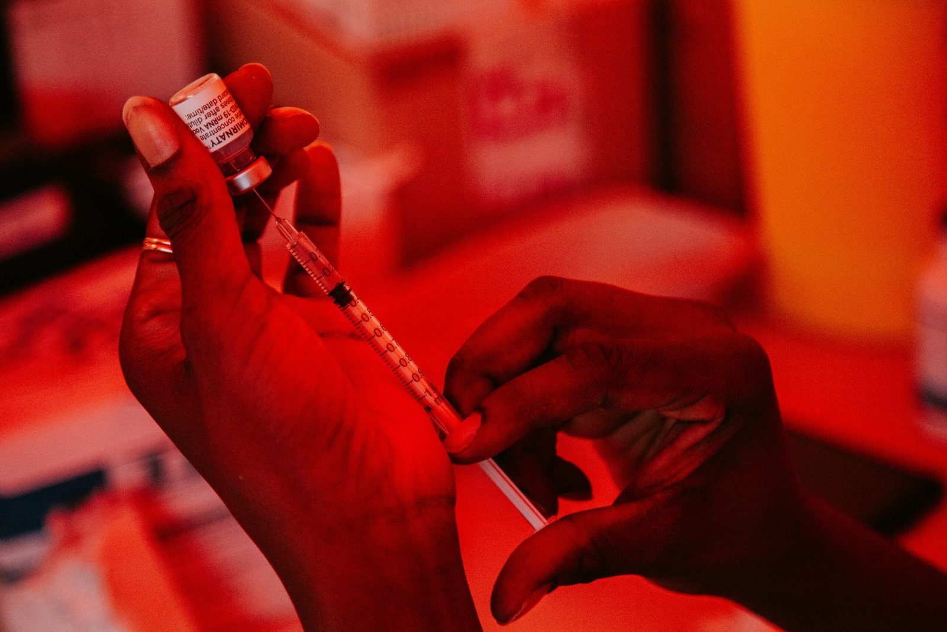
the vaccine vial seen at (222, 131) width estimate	14 millimeters
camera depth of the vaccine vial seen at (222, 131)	371 millimeters
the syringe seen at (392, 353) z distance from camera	417 millimeters
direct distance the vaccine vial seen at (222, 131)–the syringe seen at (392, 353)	87 millimeters
